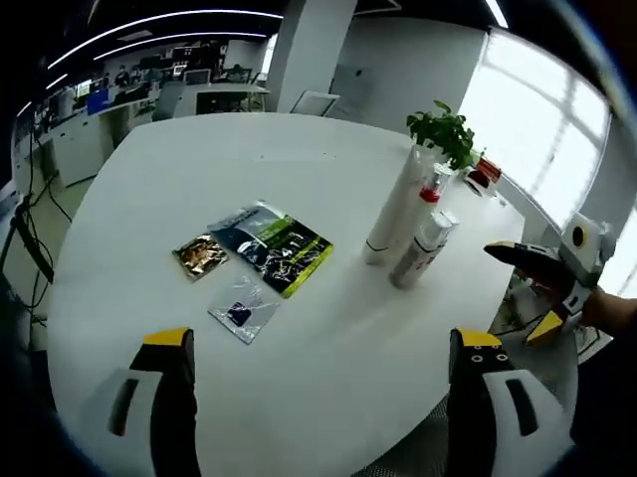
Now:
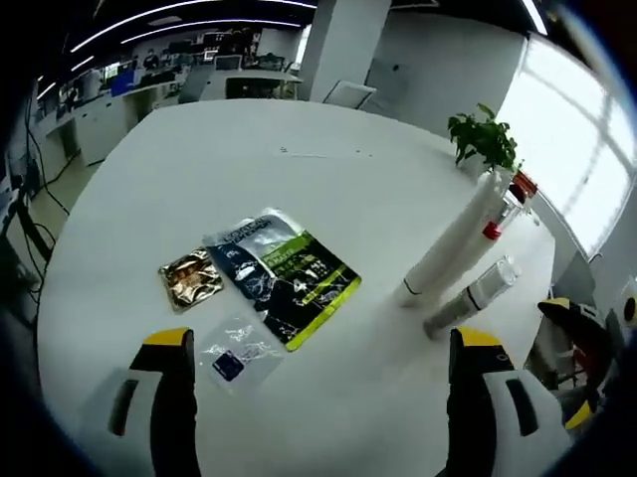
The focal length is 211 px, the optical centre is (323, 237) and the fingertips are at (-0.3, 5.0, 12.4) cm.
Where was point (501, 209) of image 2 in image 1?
[432, 177]
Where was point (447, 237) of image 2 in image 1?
[391, 199]
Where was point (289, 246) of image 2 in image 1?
[275, 226]
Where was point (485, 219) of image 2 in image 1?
[416, 183]
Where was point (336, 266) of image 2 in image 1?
[313, 238]
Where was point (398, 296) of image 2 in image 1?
[364, 255]
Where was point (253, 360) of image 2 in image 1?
[257, 309]
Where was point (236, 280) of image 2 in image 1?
[238, 252]
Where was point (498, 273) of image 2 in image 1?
[434, 221]
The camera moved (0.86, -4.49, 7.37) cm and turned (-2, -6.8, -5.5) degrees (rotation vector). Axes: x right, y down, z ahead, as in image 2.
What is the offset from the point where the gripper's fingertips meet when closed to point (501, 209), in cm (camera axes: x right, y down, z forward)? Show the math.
In image 1: (432, 177)
Lens distortion: large, but it mostly cancels out here
Without the rotation = (432, 177) rotated by (2, 6.8, 5.5) degrees = (474, 177)
Parallax in y = 177 − 209 = -32 px
Pixels from centre = 177 − 237 = -60 px
Depth = (focal length × move down − pixels from centre × move ahead) ÷ parallax = (211 × (-4.49) − (-60) × 7.37) ÷ (-32) = (-947.39 − (-442.2)) ÷ (-32) = -505.19 ÷ (-32) = 15.8 cm
Right of the camera ≈ 18.4 cm
Down from the camera ≈ -3.0 cm
Offset = (right, down, depth) − fingertips = (18.4, -3.0, 15.8) − (-0.3, 5.0, 12.4) = (18.7, -8.0, 3.4) cm
Would the fingertips close on that exact spot? no
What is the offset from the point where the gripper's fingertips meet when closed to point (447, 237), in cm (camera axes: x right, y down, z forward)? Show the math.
In image 1: (391, 199)
Lens distortion: large, but it mostly cancels out here
Without the rotation = (391, 199) rotated by (2, 6.8, 5.5) degrees = (424, 198)
Parallax in y = 198 − 237 = -39 px
Pixels from centre = 198 − 237 = -39 px
Depth = (focal length × move down − pixels from centre × move ahead) ÷ parallax = (211 × (-4.49) − (-39) × 7.37) ÷ (-39) = (-947.39 − (-287.43)) ÷ (-39) = -659.96 ÷ (-39) = 16.9 cm
Right of the camera ≈ 11.4 cm
Down from the camera ≈ -0.1 cm
Offset = (right, down, depth) − fingertips = (11.4, -0.1, 16.9) − (-0.3, 5.0, 12.4) = (11.7, -5.1, 4.5) cm
Would the fingertips close on that exact spot? no
